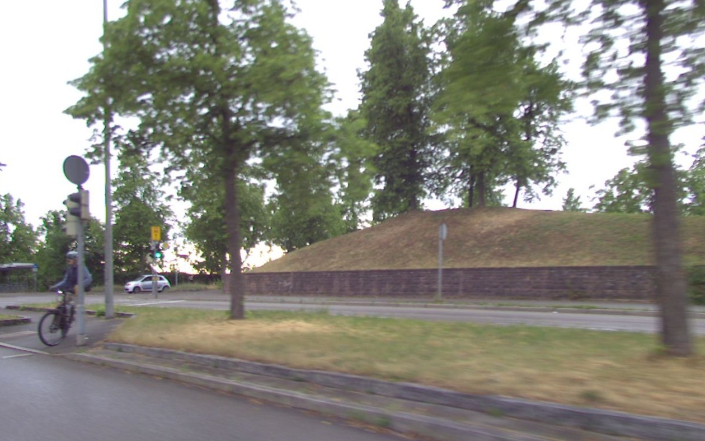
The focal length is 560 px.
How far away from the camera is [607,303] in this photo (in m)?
18.5

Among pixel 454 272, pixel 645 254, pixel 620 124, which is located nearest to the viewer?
pixel 620 124

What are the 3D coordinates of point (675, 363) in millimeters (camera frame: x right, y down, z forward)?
(3398, 1462, 5724)

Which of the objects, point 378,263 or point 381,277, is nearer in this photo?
point 381,277

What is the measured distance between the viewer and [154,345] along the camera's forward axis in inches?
360

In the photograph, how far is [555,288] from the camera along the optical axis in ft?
66.9

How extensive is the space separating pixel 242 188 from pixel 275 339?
1357 inches

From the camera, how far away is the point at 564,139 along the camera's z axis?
3441 centimetres

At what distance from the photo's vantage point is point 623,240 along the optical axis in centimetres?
2174

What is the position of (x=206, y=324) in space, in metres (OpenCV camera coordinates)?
(-3.10, 2.15, 11.86)

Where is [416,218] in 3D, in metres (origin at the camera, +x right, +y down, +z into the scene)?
(3.74, -0.09, 32.72)

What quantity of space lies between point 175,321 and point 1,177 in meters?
17.4

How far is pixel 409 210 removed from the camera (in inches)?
1347

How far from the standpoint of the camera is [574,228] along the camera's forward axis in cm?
2462

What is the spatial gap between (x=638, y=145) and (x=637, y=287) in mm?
12581

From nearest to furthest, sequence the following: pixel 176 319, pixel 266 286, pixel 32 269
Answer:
pixel 176 319
pixel 266 286
pixel 32 269

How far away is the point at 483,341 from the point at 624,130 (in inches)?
143

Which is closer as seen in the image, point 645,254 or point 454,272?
point 645,254

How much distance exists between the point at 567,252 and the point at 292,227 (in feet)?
93.2

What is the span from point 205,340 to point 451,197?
33.5 meters

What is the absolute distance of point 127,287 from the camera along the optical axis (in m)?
47.1

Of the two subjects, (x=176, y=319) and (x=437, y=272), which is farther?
(x=437, y=272)

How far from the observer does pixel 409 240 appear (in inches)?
1155
